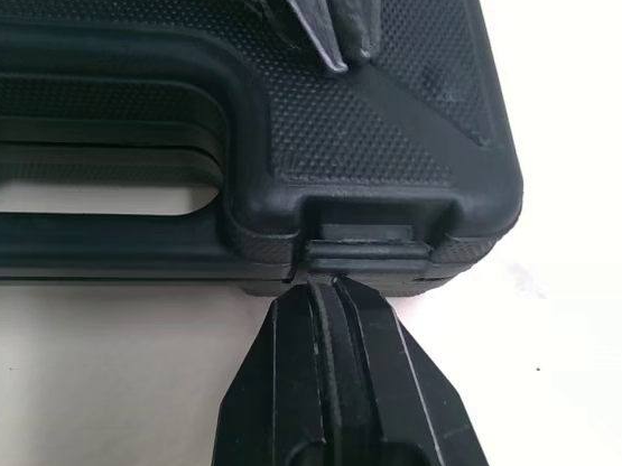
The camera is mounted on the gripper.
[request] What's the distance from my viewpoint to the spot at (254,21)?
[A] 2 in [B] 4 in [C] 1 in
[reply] B
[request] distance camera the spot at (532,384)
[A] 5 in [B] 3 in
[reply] A
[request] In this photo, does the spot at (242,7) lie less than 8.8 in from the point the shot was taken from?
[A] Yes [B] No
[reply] A
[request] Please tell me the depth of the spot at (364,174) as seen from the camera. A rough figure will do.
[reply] 3 in.
